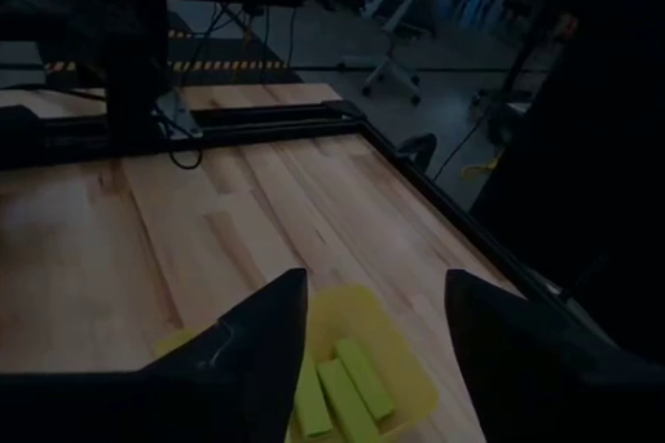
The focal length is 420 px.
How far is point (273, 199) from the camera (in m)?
0.55
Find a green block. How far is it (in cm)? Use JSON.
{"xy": [311, 404], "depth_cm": 34.0}
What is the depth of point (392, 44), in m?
3.11
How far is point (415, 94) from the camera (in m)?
3.12
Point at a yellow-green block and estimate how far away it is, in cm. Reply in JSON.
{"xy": [370, 389], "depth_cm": 36.1}
